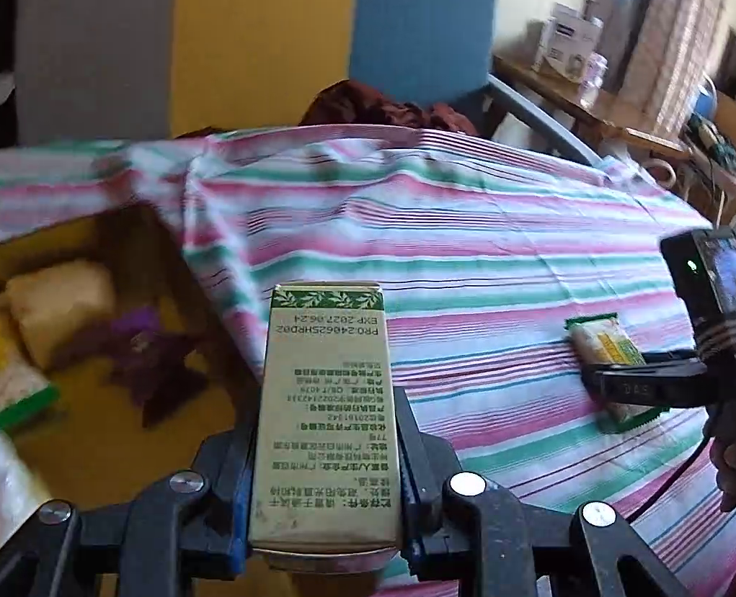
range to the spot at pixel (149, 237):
28.5 centimetres
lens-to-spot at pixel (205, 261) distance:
30.5 centimetres
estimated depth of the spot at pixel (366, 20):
82.2 centimetres
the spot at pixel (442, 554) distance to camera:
6.6 centimetres
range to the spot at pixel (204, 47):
75.2 centimetres
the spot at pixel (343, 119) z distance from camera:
63.8 centimetres
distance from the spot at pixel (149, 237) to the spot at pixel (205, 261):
4.5 centimetres
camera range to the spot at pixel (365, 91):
67.4 centimetres
